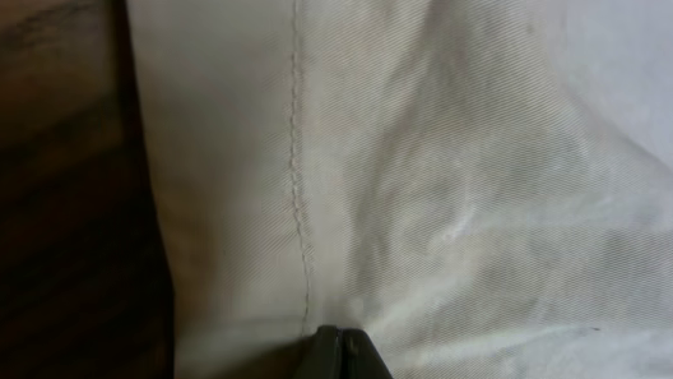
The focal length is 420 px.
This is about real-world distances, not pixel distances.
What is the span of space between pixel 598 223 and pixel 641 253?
2.1 cm

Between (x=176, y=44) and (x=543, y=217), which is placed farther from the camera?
(x=543, y=217)

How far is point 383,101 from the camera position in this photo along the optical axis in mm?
99

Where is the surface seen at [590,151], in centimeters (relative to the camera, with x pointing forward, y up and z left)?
(11.4, 1.1, -7.1)

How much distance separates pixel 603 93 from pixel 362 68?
7.8 cm

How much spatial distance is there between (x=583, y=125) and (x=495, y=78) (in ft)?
0.106

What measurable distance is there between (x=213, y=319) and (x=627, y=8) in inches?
5.63

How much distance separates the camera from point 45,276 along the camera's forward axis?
75 millimetres

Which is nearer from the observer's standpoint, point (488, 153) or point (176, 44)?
point (176, 44)

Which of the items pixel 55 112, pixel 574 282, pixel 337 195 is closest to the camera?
pixel 55 112

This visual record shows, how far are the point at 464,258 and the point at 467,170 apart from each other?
0.023 meters

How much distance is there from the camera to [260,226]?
0.291 ft

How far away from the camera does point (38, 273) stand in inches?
2.92

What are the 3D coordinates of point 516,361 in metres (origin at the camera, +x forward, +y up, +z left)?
(0.118, -0.050, -0.053)

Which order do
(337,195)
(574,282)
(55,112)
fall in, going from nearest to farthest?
(55,112) → (337,195) → (574,282)

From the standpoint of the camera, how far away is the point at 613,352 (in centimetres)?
13.0

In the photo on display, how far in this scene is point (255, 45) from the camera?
85 millimetres

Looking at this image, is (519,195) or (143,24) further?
(519,195)

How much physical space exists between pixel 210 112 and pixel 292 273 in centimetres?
3.8

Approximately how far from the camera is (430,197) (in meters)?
0.102

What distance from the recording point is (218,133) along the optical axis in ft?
0.279

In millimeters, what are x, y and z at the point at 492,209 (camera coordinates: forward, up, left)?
(109, -5, -42)

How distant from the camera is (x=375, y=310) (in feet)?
0.326
